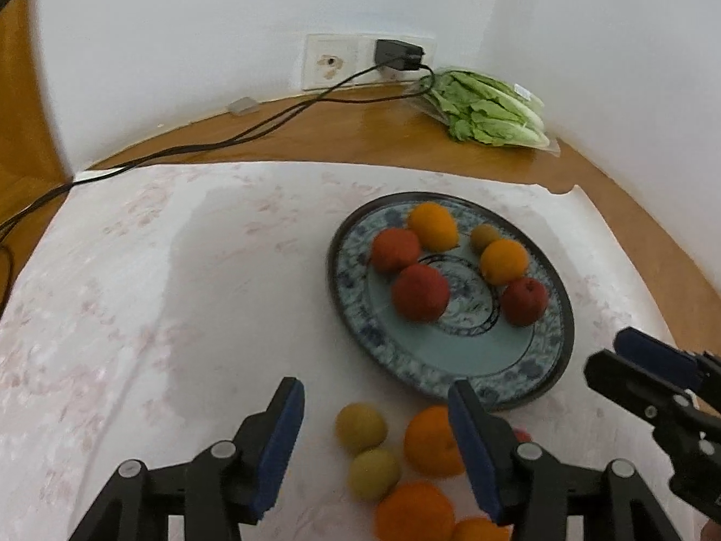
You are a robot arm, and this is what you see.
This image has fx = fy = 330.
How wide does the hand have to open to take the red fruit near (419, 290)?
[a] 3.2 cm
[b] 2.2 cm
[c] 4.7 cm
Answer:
a
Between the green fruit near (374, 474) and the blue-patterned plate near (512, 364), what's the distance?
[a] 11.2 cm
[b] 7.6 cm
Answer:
a
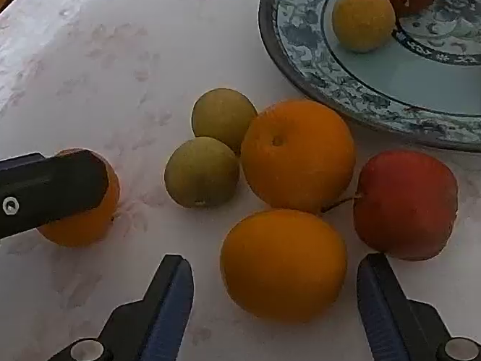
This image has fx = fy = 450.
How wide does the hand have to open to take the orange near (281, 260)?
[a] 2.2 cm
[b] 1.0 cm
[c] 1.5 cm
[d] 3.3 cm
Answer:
d
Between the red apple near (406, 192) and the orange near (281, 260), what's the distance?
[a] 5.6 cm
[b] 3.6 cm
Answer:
b
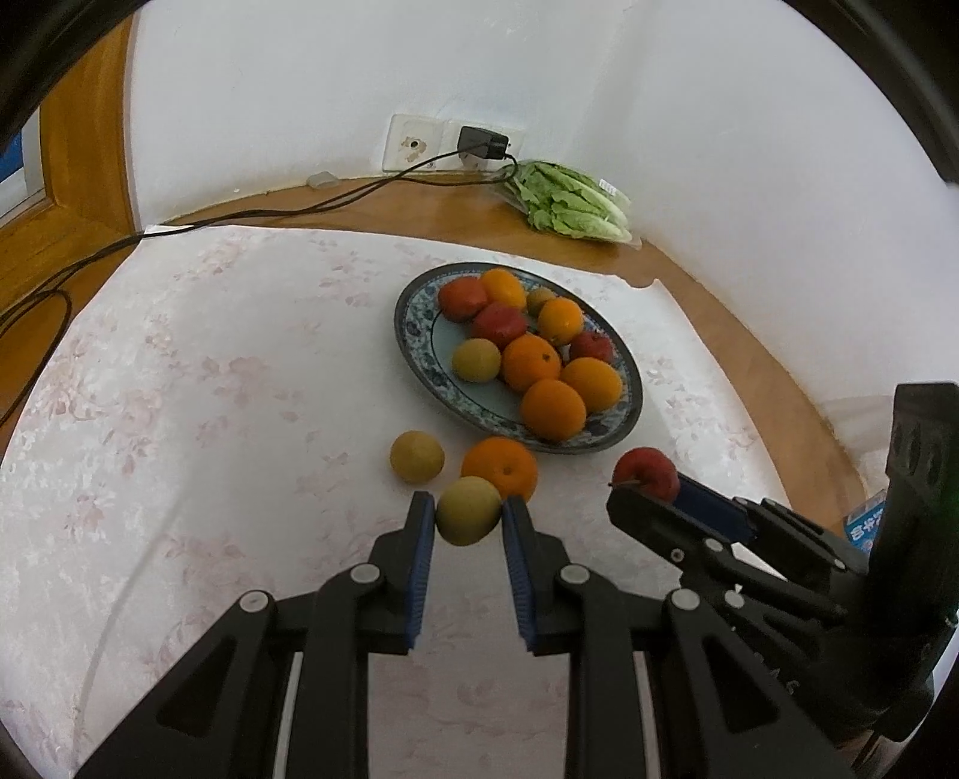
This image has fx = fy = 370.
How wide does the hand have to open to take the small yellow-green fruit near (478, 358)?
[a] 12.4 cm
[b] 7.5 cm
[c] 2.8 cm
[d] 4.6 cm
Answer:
c
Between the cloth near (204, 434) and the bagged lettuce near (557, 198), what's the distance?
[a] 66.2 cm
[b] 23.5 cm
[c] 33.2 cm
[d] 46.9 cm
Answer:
d
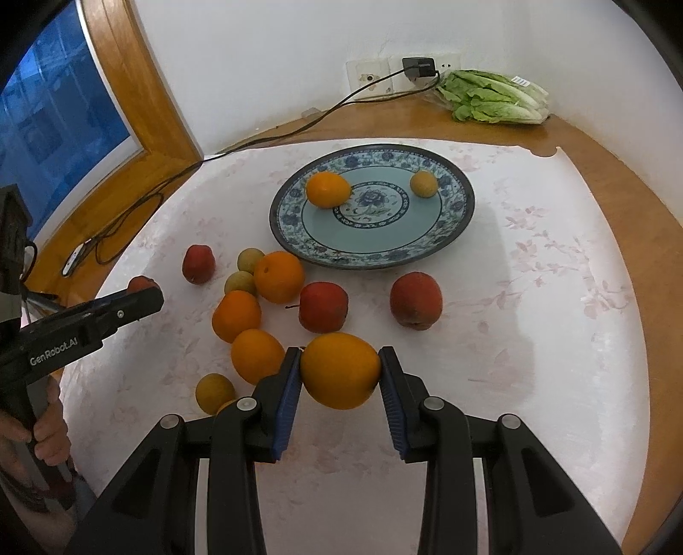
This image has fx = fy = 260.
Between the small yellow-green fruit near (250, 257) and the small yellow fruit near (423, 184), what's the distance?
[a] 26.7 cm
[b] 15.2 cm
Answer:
b
